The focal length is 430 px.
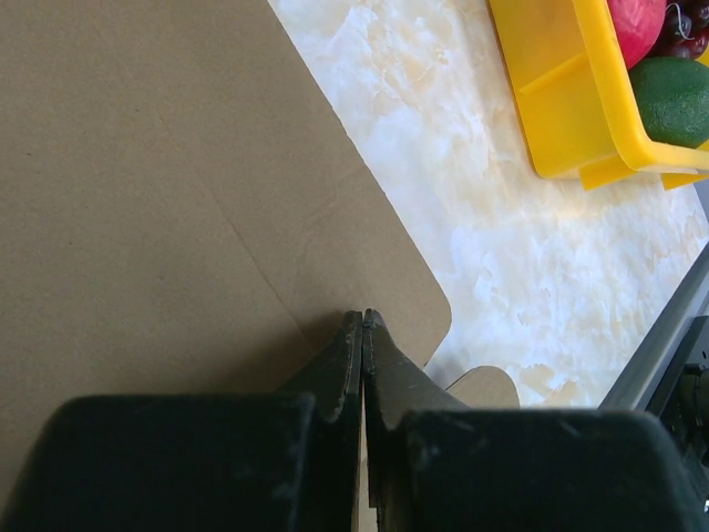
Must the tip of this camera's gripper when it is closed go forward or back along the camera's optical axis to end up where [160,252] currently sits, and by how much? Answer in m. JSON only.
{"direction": "back", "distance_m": 0.026}

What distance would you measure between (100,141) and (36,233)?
0.101ft

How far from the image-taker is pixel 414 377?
0.290 ft

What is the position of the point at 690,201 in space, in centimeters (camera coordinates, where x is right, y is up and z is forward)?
(33.6, 6.7, 43.4)

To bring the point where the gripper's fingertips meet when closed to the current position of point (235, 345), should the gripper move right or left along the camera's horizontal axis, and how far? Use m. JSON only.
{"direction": "left", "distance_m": 0.038}

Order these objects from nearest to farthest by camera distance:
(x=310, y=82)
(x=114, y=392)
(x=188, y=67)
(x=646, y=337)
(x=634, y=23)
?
(x=114, y=392) → (x=188, y=67) → (x=310, y=82) → (x=634, y=23) → (x=646, y=337)

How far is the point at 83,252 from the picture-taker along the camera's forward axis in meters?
0.112

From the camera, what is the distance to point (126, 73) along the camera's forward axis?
0.128 metres

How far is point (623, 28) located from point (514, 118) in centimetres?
6.8

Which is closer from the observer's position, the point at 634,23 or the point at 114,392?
the point at 114,392

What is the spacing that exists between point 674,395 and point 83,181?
1.161ft

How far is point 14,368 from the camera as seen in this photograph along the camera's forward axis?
0.100m

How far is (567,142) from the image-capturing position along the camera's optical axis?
0.235m

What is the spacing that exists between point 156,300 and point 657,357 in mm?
329

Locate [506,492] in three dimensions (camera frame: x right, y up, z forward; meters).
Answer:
(0.010, -0.016, 0.030)

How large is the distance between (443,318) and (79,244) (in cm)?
12.7

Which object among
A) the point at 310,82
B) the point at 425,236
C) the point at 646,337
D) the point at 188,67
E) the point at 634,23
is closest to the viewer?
the point at 188,67

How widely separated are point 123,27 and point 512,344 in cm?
20.1

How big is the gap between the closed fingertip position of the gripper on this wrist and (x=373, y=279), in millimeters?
19

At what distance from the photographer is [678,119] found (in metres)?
0.257

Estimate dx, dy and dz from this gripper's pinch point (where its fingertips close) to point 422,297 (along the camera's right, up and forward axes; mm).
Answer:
(24, 7, 22)

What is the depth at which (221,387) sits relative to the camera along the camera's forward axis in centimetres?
12.5

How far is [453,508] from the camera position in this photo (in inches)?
1.15

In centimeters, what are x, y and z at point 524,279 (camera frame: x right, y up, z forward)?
(8.7, -0.7, 22.9)

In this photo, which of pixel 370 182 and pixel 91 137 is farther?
pixel 370 182

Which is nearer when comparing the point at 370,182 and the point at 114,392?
the point at 114,392

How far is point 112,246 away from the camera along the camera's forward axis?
11.6cm
